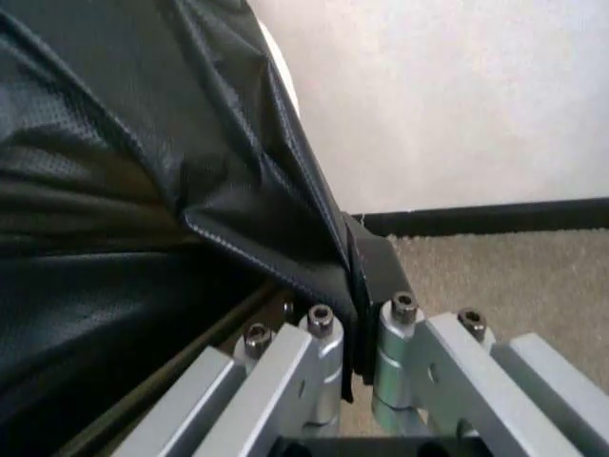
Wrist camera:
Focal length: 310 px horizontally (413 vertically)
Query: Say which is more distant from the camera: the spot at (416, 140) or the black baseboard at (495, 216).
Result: It would be the black baseboard at (495, 216).
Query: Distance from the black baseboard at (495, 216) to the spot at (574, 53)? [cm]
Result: 21.3 cm
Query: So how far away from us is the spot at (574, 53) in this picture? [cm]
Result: Estimated at 31.8 cm.
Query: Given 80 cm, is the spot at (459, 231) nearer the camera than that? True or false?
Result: true
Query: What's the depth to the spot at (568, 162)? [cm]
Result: It's roughly 41.1 cm from the lens.
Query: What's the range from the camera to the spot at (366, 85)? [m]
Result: About 0.370 m from the camera.
